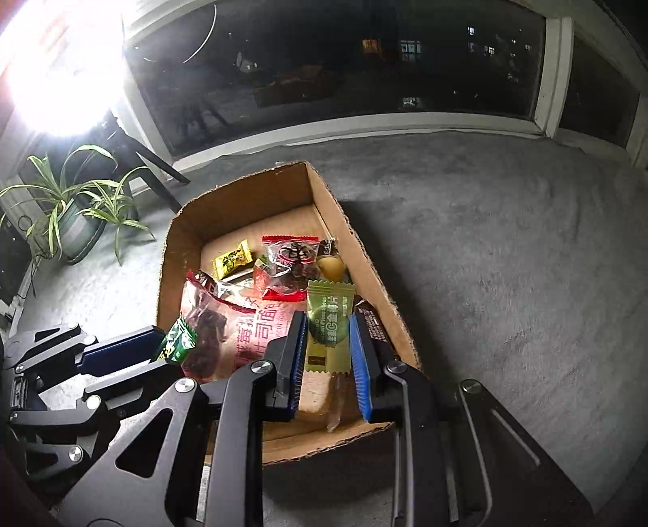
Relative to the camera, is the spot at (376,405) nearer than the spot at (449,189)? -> yep
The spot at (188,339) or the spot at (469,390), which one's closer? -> spot at (469,390)
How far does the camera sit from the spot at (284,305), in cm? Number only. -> 17.5
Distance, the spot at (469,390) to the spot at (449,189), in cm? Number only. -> 28.9
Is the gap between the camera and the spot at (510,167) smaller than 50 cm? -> yep
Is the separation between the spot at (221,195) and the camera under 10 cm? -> nope
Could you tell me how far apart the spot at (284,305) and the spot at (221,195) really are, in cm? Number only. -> 16.4
